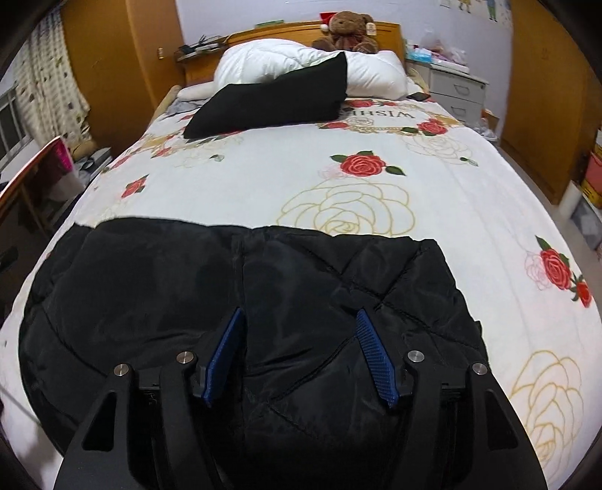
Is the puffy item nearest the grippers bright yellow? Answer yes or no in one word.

No

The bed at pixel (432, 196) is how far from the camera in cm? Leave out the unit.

31.9

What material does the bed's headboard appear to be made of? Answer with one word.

Wood

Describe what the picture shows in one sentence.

Two black grippers with blue ribbed pads are at a puffy black garment lying on a bed with a white, rose-patterned cover, with a black pillow-like item, white bedding and a teddy bear toward the headboard.

